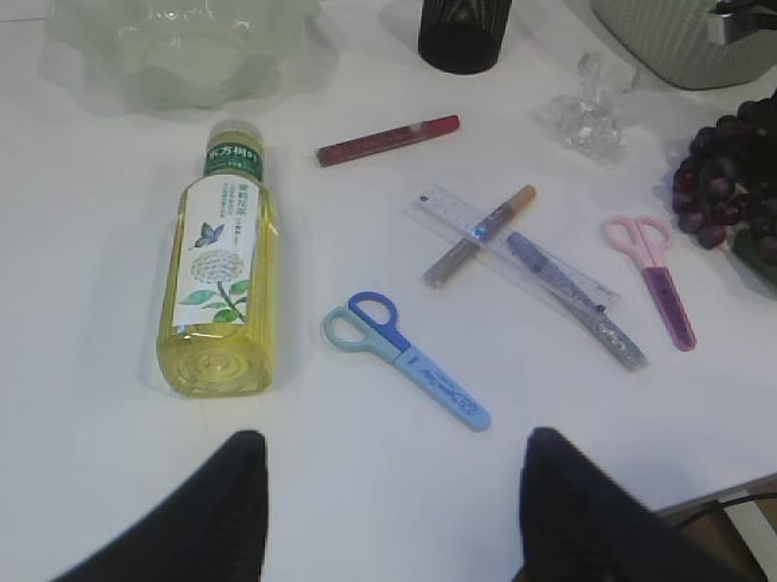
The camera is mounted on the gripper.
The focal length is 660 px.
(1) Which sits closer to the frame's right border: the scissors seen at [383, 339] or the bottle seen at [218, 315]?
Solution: The scissors
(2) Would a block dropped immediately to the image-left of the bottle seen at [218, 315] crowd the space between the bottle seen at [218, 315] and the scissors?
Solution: No
